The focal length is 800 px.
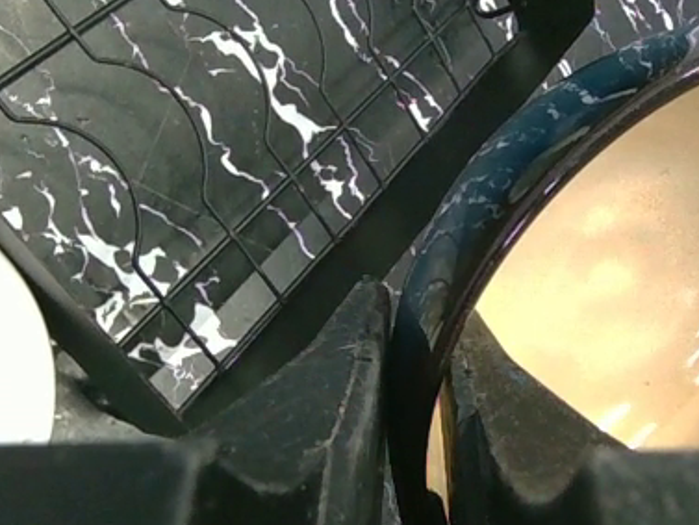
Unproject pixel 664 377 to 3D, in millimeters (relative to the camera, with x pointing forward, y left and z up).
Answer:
(162, -65, -24)

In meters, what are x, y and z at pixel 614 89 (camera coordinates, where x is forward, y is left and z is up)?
(0.106, -0.037, 0.024)

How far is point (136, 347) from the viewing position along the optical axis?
30.9 cm

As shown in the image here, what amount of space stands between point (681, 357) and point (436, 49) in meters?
0.279

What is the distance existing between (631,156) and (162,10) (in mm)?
228

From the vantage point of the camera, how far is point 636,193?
146 millimetres

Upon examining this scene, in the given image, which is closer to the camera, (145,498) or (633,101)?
(145,498)

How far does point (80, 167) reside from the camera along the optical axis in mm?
296

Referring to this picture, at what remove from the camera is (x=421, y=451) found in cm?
11.0

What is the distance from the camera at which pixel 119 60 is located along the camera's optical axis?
289 mm

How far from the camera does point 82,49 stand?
29.7cm

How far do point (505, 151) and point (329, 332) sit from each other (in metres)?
0.037

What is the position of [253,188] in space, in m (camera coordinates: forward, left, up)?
(0.340, 0.039, 0.031)

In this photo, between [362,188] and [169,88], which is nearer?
[169,88]

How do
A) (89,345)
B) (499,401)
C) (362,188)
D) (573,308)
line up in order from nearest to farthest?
(499,401), (573,308), (89,345), (362,188)

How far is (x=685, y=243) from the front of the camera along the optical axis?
6.00 inches

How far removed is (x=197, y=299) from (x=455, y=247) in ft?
0.754

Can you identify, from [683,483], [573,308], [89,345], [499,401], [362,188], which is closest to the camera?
[683,483]

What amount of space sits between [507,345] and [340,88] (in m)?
0.244

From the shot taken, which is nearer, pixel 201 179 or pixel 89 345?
pixel 89 345

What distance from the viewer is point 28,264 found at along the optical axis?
223 mm

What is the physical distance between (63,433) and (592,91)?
9.46 inches

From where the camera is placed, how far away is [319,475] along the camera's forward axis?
0.066 metres
